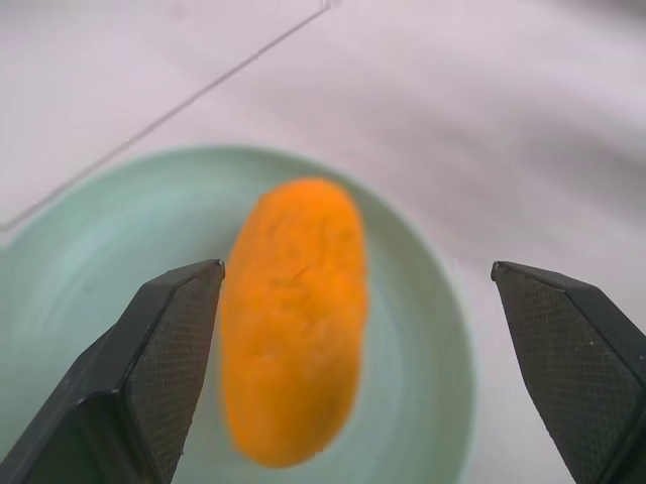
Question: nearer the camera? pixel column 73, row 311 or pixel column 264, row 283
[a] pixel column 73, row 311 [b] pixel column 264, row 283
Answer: b

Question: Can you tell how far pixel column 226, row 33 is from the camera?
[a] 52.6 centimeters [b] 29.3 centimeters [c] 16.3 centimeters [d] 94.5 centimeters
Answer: b

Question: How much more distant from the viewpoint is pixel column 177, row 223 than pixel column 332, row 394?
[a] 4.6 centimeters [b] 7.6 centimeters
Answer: b

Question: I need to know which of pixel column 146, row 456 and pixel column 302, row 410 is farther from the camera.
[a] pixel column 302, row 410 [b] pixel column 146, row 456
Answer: a

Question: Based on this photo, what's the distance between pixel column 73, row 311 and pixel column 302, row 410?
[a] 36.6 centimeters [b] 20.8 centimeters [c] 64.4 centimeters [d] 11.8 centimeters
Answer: d

